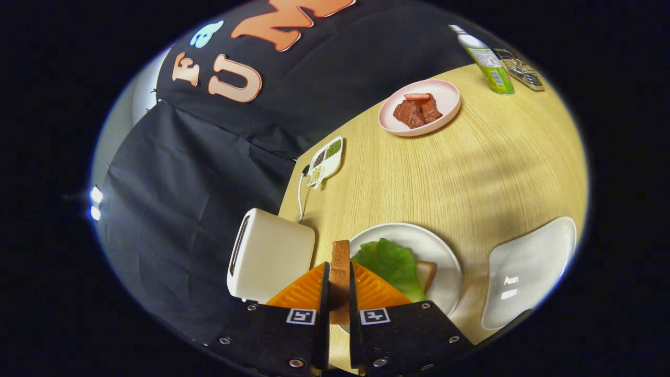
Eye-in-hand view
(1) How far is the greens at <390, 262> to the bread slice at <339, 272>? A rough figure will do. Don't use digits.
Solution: Nine centimetres.
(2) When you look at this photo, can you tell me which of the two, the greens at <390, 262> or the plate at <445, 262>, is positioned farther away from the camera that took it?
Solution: The greens.
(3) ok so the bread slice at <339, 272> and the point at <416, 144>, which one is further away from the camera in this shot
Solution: The point at <416, 144>.
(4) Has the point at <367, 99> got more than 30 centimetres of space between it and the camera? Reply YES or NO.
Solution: YES.
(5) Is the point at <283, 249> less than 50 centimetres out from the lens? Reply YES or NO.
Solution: YES.
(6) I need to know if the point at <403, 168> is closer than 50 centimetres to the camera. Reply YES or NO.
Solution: YES.
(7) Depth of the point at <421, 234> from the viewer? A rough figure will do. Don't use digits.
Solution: Eighteen centimetres.
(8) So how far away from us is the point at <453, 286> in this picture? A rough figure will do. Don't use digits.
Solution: Thirteen centimetres.
